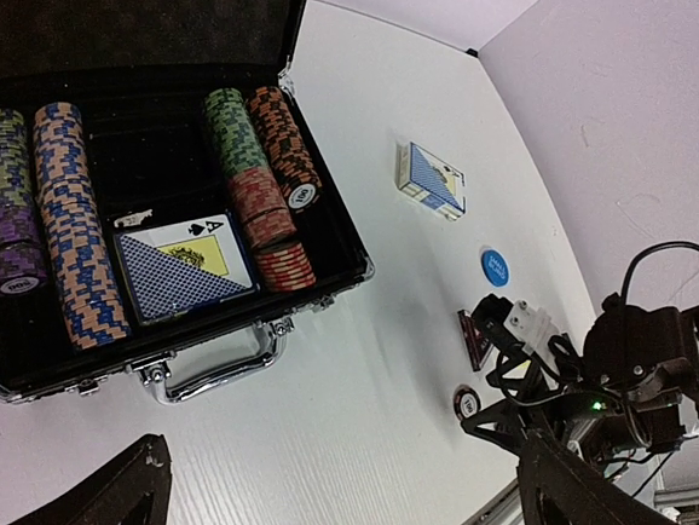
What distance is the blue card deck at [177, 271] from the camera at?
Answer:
26.5cm
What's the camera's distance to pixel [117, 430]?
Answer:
22.7cm
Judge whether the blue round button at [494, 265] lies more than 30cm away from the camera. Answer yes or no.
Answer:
Yes
